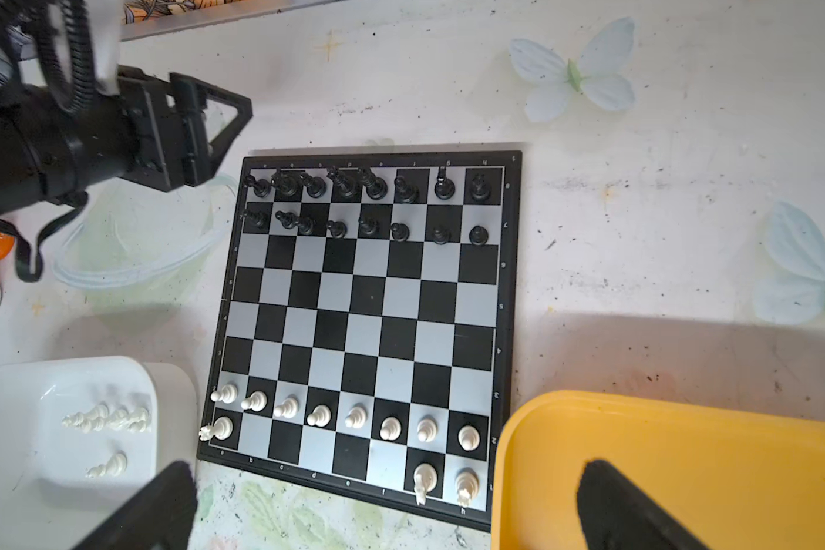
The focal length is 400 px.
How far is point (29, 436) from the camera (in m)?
0.45
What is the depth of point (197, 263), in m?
0.44
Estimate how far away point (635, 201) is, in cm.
32.3
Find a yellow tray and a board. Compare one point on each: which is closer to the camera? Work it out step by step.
Yellow tray: at (822, 505), depth ≈ 25.6 cm
Board: at (364, 321), depth ≈ 35.2 cm
Depths: 25.6 < 35.2
Answer: yellow tray
